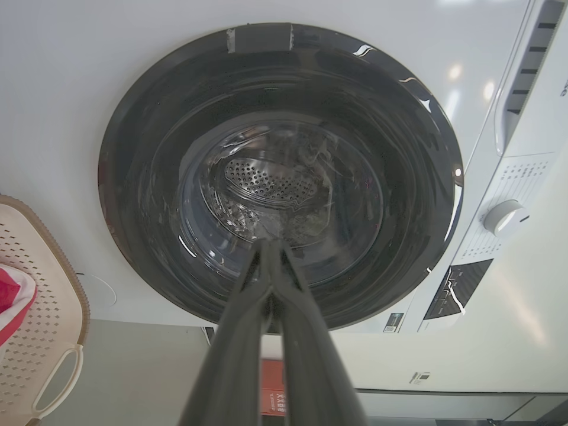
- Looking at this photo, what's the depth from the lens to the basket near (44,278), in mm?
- 448 millimetres
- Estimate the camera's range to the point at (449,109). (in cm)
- 36.6 centimetres
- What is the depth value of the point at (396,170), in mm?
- 412 millimetres
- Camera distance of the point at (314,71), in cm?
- 33.4 centimetres
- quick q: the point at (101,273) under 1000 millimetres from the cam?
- yes
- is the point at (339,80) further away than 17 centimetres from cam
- yes
